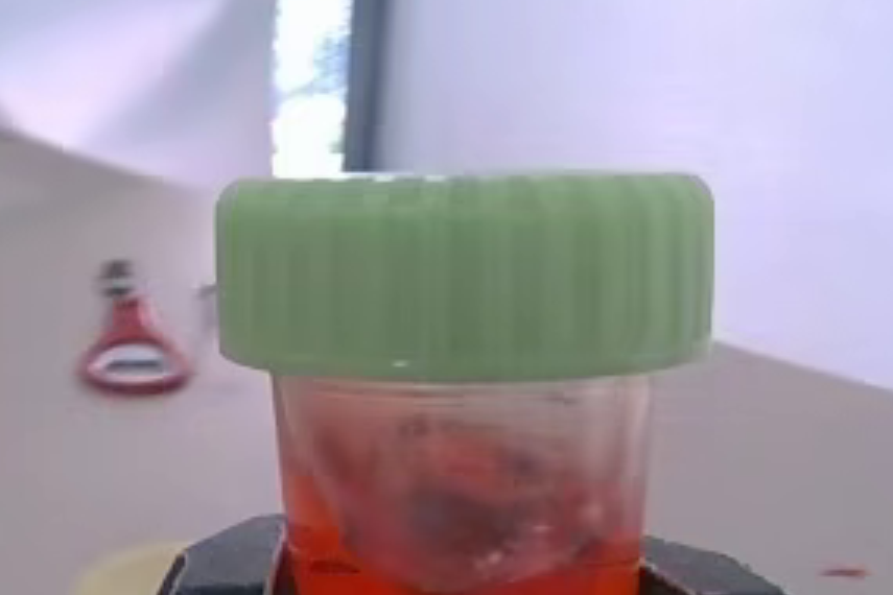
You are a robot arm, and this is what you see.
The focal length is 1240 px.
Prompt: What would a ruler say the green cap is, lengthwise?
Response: That's around 3.2cm.

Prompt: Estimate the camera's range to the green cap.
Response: Depth: 7.3cm.

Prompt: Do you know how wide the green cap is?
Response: 1.2cm

